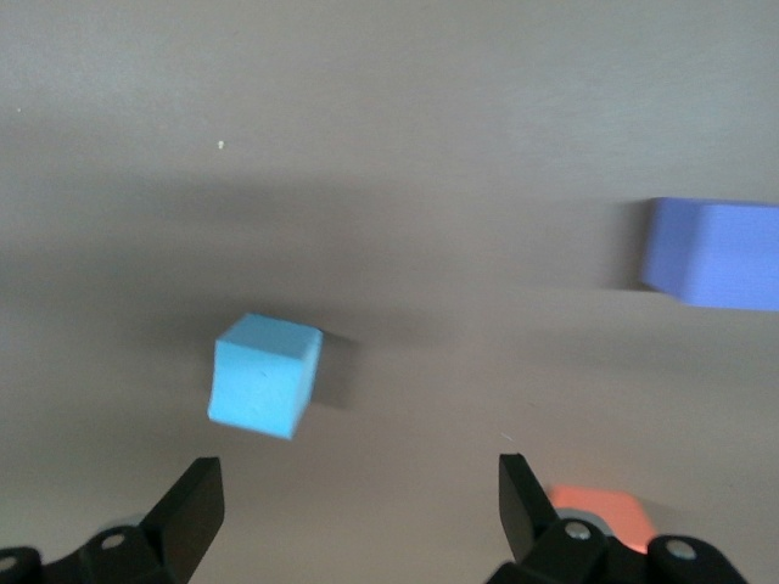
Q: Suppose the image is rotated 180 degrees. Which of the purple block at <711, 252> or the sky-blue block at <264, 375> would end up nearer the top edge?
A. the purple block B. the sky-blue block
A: B
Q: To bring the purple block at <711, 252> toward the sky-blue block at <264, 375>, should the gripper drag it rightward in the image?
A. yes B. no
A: B
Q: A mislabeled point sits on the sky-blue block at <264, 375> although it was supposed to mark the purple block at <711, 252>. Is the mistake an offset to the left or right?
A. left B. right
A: A
